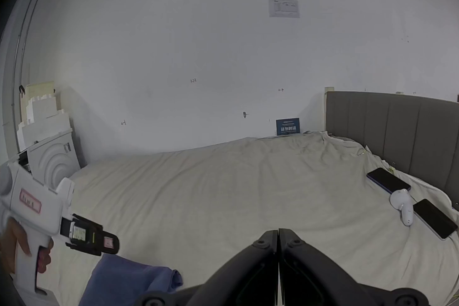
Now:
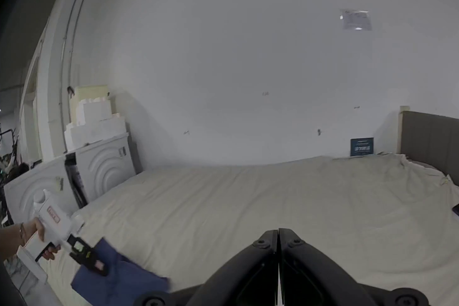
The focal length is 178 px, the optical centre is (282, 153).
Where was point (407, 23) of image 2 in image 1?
[338, 11]
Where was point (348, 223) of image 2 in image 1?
[253, 189]
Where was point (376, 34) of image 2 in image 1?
[304, 21]
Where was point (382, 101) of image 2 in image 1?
[307, 83]
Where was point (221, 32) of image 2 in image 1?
[157, 23]
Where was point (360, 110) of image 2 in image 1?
[285, 92]
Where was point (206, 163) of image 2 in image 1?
[142, 152]
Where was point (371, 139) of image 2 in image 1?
[297, 120]
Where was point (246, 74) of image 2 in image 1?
[176, 63]
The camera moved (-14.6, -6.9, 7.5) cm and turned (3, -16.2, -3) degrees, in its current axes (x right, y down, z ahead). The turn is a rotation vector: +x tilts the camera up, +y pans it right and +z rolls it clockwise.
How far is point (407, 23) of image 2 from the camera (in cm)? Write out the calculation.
In image 1: (338, 11)
Lens distortion: too large to triangulate
Estimated depth ≈ 88.9 cm
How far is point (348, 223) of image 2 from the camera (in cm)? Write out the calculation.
In image 1: (253, 189)
Lens distortion: too large to triangulate
Estimated depth ≈ 51.5 cm
